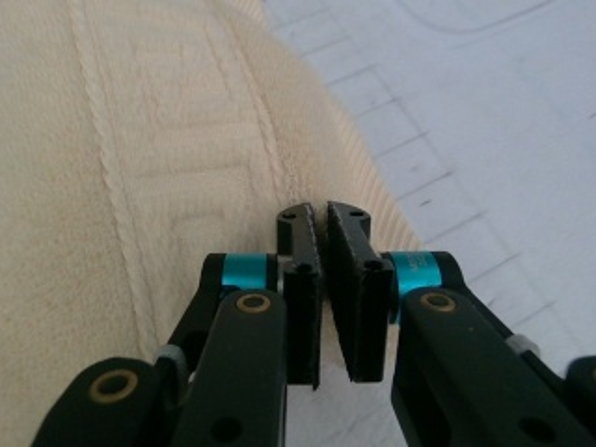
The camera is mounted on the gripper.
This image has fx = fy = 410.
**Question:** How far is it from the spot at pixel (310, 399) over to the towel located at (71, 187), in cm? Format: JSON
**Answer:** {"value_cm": 10.6}

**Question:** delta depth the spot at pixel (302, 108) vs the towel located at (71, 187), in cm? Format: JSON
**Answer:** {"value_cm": 2.5}

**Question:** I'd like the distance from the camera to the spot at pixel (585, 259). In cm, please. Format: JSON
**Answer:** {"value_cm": 15.4}

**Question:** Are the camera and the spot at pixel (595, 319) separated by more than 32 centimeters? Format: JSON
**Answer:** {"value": false}

